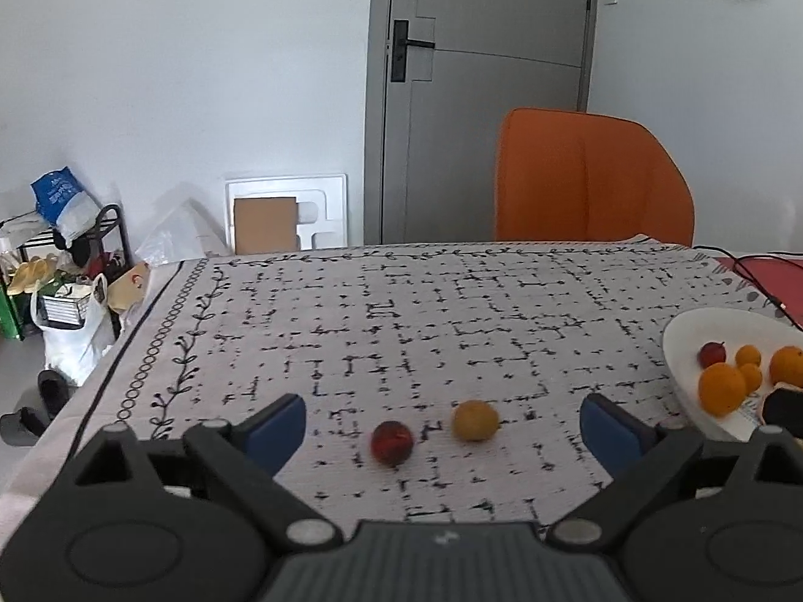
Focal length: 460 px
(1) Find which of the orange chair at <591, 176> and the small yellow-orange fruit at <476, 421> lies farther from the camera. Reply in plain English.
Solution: Of the orange chair at <591, 176> and the small yellow-orange fruit at <476, 421>, the camera is farther from the orange chair.
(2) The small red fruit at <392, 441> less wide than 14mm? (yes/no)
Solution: no
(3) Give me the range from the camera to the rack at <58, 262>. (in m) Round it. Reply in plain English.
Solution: The camera sees the rack at <58, 262> at a depth of 1.31m.
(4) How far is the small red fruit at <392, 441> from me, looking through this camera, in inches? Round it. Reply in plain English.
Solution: The small red fruit at <392, 441> appears at a camera distance of 10in.
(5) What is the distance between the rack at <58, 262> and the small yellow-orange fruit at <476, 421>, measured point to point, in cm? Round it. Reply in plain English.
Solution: A straight line from the rack at <58, 262> to the small yellow-orange fruit at <476, 421> would be 187cm long.
